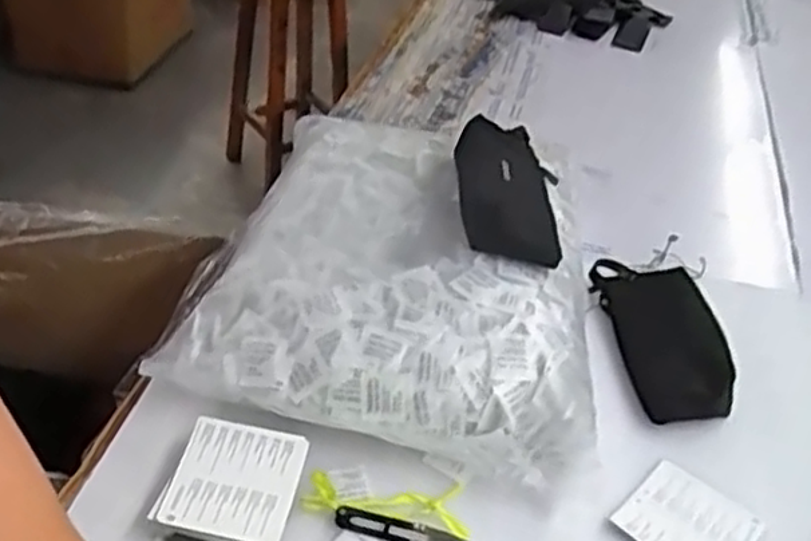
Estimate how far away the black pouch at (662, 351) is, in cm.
84.0
